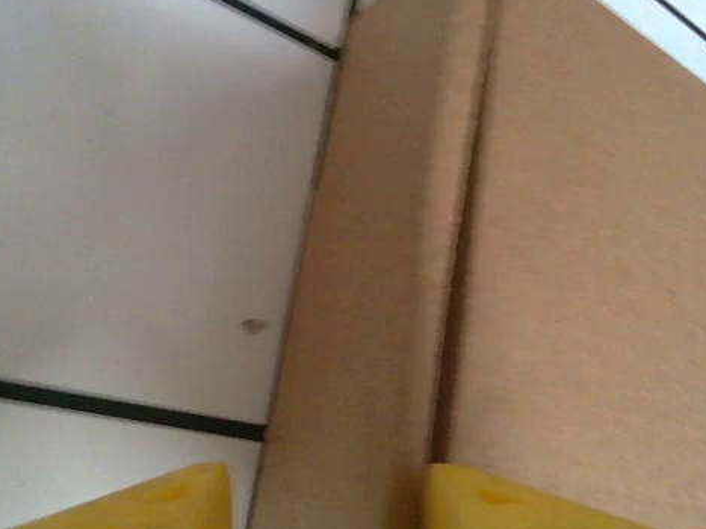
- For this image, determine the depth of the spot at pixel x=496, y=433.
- ~10.6 centimetres
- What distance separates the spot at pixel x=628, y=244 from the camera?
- ~13.5 centimetres
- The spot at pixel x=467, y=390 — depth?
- ~10.5 centimetres
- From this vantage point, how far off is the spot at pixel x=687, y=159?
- ~15.2 centimetres
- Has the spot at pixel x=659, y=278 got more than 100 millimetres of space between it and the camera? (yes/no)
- Yes
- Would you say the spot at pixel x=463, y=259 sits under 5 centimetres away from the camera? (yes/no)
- No
